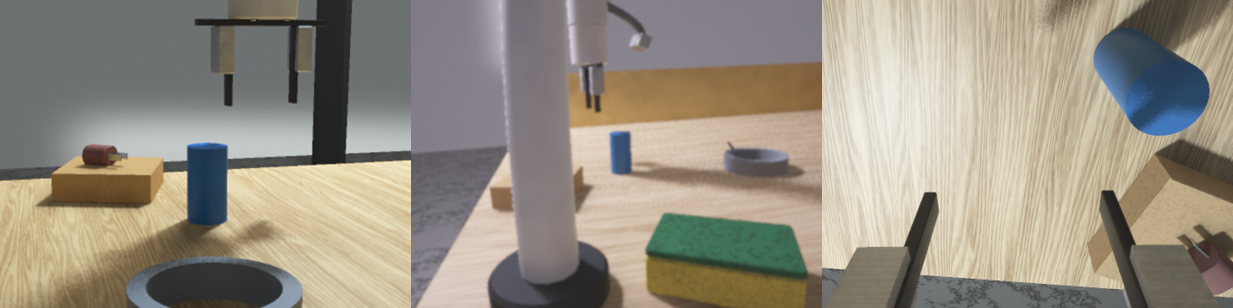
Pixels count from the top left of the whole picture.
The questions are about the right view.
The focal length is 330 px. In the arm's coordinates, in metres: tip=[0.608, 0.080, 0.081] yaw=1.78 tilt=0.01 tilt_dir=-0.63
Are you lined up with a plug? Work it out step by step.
Plug: at (1215, 267)
Going straight down, the gripper lands at: (1018, 98)
Gap right in the image: about 0.127 m
Gap up in the image: about -0.099 m
Image right, in the arm's axes = (cos(yaw), sin(yaw)) = (cos(1.78), sin(1.78)) = (-0.208, 0.978)
Image up, in the arm's axes = (-sin(yaw), cos(yaw)) = (-0.978, -0.208)
Move = gap right * image right + gap up * image up = 0.127 * (-0.208, 0.978) + (-0.099) * (-0.978, -0.208) = (0.070, 0.145) m
Target = tip + move = (0.608, 0.080) + (0.070, 0.145) = (0.678, 0.225) m
Distance to move = sqrt(0.070^2 + 0.145^2) = 0.161 m
Lined up (within 0.02 m)? 0.161 >= 0.02, so no
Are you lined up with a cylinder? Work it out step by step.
Cylinder: at (1151, 82)
Going straight down, the gripper lands at: (1018, 98)
Gap right in the image: about 0.057 m
Gap up in the image: about 0.036 m
Image right, in the arm's axes = (cos(yaw), sin(yaw)) = (cos(1.78), sin(1.78)) = (-0.208, 0.978)
Image up, in the arm's axes = (-sin(yaw), cos(yaw)) = (-0.978, -0.208)
Move = gap right * image right + gap up * image up = 0.057 * (-0.208, 0.978) + 0.036 * (-0.978, -0.208) = (-0.047, 0.048) m
Target = tip + move = (0.608, 0.080) + (-0.047, 0.048) = (0.561, 0.128) m
Distance to move = sqrt((-0.047)^2 + 0.048^2) = 0.067 m
Lined up (within 0.02 m)? 0.067 >= 0.02, so no
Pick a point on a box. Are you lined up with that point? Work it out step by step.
Box: at (1188, 214)
Going straight down, the gripper lands at: (1018, 98)
Gap right in the image: about 0.113 m
Gap up in the image: about -0.072 m
Image right, in the arm's axes = (cos(yaw), sin(yaw)) = (cos(1.78), sin(1.78)) = (-0.208, 0.978)
Image up, in the arm's axes = (-sin(yaw), cos(yaw)) = (-0.978, -0.208)
Move = gap right * image right + gap up * image up = 0.113 * (-0.208, 0.978) + (-0.072) * (-0.978, -0.208) = (0.047, 0.125) m
Target = tip + move = (0.608, 0.080) + (0.047, 0.125) = (0.655, 0.205) m
Distance to move = sqrt(0.047^2 + 0.125^2) = 0.134 m
Lined up (within 0.02 m)? 0.134 >= 0.02, so no
